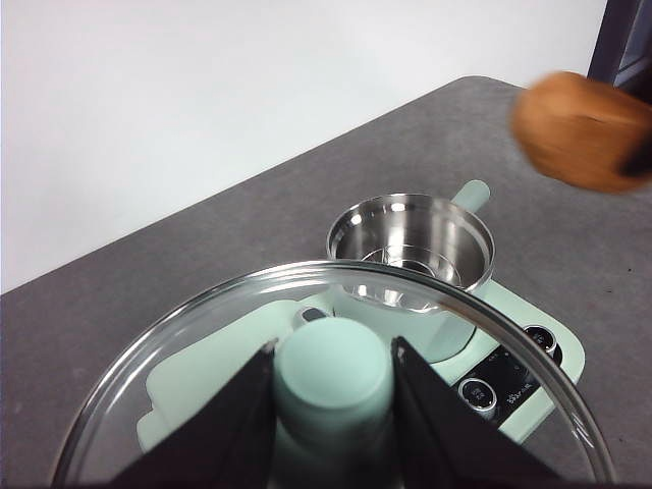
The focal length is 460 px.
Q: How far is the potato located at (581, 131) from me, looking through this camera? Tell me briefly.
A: The distance from the camera to the potato located at (581, 131) is 222 mm.
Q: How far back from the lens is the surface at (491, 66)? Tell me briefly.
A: Measured from the camera, the surface at (491, 66) is 1114 mm away.
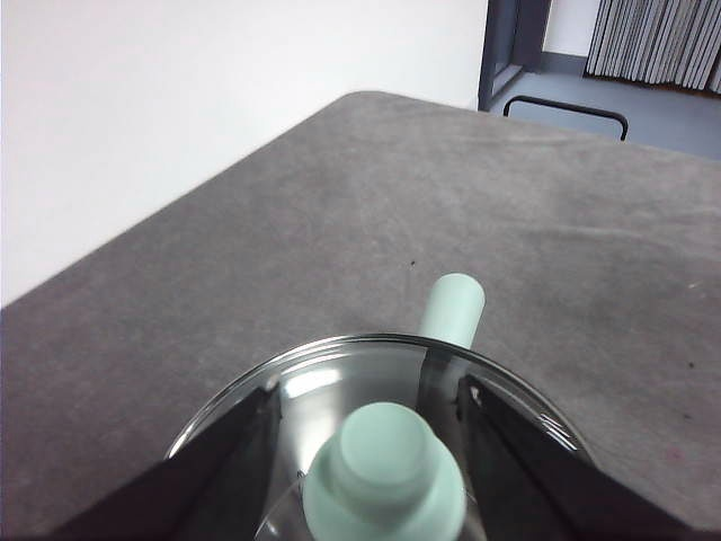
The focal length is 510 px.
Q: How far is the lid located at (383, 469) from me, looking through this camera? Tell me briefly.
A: The distance from the camera to the lid located at (383, 469) is 140 mm.
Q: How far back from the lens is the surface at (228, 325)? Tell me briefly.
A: Measured from the camera, the surface at (228, 325) is 438 mm away.
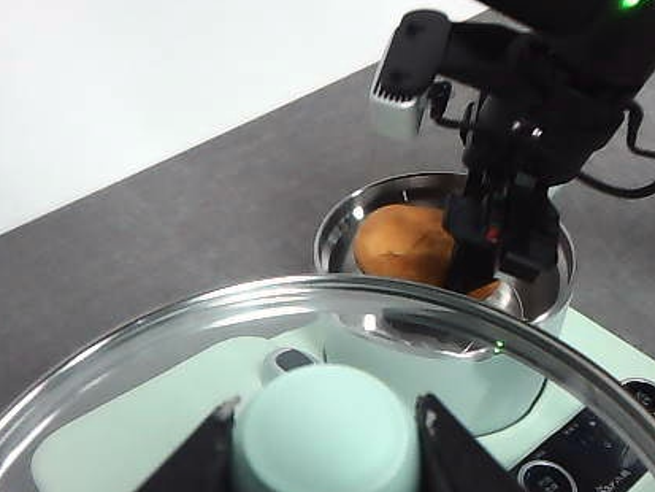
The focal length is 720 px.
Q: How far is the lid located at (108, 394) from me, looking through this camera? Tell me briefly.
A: The distance from the camera to the lid located at (108, 394) is 169 mm.
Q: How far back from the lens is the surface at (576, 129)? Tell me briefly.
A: Measured from the camera, the surface at (576, 129) is 341 mm away.
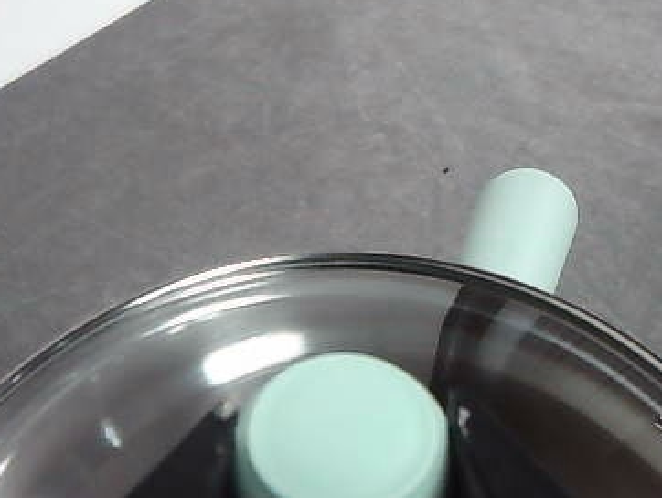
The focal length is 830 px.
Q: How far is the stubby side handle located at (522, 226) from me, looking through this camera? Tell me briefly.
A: The distance from the camera to the stubby side handle located at (522, 226) is 247 mm.
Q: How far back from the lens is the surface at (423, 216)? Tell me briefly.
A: Measured from the camera, the surface at (423, 216) is 435 mm away.
